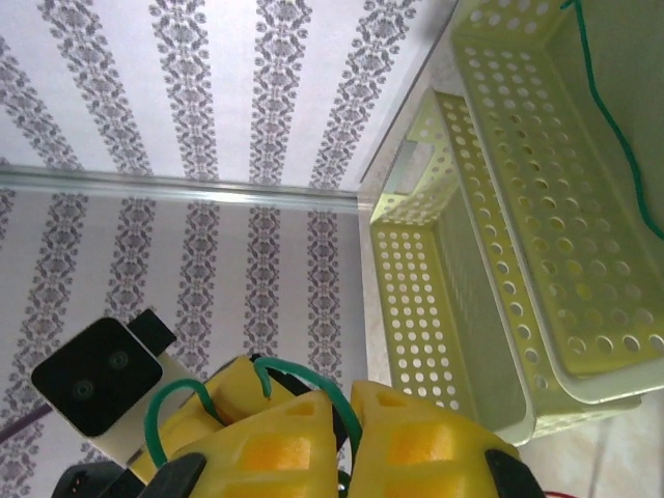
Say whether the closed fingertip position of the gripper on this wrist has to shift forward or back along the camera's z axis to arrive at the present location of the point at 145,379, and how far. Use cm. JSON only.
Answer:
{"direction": "forward", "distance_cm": 9.7}

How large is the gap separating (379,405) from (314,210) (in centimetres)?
88.9

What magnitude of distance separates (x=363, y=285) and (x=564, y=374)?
25.08 inches

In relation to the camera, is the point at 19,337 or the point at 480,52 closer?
the point at 480,52

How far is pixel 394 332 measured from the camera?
446mm

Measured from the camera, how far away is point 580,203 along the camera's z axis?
0.253 meters

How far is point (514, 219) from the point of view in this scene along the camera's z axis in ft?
0.787

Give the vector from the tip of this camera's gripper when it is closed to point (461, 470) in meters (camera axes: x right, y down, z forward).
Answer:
(0.018, -0.004, -0.034)

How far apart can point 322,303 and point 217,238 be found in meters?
0.269

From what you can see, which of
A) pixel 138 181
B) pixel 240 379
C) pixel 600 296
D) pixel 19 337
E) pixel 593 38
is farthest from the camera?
pixel 138 181

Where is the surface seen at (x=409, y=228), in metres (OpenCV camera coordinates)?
(0.098, -0.031, 0.520)

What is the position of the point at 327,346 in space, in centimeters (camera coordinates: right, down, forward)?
(-1.0, 19.3, 85.3)

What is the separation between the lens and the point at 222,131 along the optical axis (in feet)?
2.439

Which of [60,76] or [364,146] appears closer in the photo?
[60,76]

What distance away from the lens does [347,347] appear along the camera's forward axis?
860 mm

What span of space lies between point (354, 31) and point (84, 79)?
41.9 centimetres

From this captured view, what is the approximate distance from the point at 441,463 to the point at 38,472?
0.875 m

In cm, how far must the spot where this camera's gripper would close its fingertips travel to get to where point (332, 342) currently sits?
78.0

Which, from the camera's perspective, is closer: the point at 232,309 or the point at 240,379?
the point at 240,379

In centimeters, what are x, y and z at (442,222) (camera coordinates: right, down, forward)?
(13.5, -3.8, 50.0)

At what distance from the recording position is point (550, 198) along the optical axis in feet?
0.828

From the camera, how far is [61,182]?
0.849m

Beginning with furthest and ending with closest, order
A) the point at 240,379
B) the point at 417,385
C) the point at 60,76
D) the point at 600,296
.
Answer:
the point at 60,76
the point at 417,385
the point at 600,296
the point at 240,379

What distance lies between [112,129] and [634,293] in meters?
0.800

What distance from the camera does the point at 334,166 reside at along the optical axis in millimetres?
859

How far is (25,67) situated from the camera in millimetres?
600

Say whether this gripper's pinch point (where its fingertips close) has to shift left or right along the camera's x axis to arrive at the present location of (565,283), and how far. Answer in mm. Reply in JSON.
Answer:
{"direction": "right", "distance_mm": 127}
